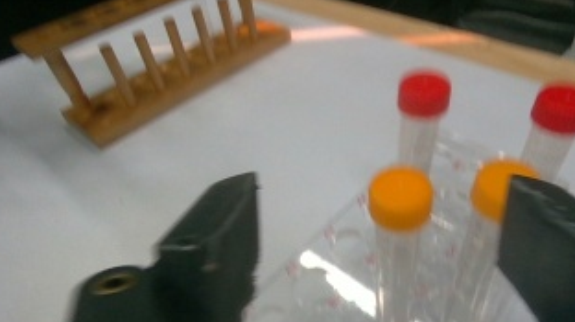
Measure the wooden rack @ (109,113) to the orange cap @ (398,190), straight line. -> 13.0 inches
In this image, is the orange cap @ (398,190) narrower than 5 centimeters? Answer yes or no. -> yes
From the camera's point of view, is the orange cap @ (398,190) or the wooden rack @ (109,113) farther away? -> the wooden rack
